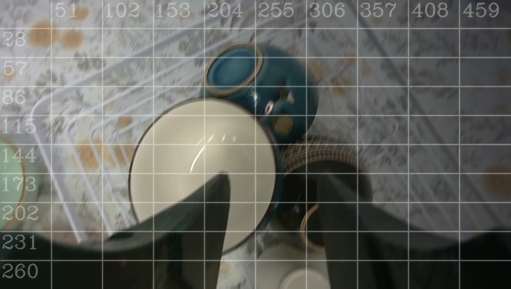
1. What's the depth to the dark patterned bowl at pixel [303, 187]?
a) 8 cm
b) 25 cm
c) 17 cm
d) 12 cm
b
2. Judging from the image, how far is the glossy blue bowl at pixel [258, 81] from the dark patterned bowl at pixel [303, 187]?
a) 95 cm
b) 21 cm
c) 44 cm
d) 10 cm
d
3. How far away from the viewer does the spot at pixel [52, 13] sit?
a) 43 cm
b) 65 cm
a
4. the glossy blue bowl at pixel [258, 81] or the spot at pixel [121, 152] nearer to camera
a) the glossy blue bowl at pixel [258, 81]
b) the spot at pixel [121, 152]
a
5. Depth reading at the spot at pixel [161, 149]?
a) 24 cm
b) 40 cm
a
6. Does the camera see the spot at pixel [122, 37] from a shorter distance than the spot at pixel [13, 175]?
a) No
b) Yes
a
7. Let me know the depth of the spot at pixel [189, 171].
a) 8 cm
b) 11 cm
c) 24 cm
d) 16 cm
c
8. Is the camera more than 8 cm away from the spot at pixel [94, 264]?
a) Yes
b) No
b
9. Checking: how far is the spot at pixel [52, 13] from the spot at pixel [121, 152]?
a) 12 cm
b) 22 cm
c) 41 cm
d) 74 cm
b
